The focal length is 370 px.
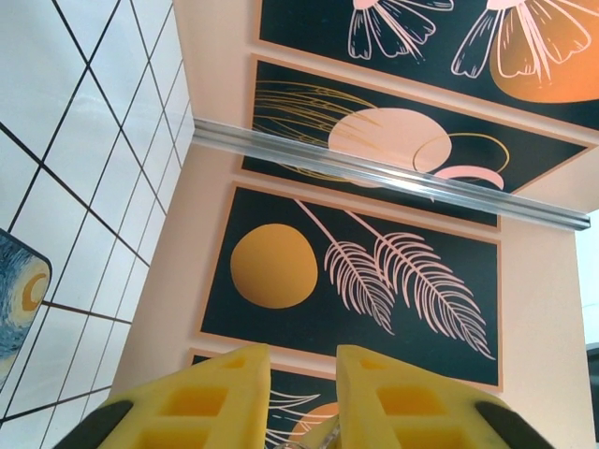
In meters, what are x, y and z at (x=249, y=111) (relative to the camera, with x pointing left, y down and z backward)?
(0.097, -0.231, -0.744)

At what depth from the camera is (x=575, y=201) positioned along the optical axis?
33.29 inches

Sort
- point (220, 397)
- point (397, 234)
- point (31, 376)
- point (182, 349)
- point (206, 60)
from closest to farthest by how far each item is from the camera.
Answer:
1. point (220, 397)
2. point (31, 376)
3. point (206, 60)
4. point (182, 349)
5. point (397, 234)

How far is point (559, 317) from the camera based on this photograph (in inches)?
32.65

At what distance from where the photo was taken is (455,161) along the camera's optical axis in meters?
0.778

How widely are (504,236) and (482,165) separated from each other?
205 millimetres

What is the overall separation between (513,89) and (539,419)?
25.63 inches

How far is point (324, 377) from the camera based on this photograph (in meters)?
0.705

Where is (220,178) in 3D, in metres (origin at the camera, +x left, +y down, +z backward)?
(0.166, -0.104, -0.796)

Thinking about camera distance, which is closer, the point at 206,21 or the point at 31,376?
the point at 31,376

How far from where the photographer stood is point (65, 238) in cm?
34.8

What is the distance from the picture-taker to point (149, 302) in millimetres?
670

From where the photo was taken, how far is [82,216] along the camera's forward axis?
37.4cm

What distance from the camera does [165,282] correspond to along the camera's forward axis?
0.696 metres

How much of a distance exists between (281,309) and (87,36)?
55.1 centimetres

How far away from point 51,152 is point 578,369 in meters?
1.025

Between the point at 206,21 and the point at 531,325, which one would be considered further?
the point at 531,325
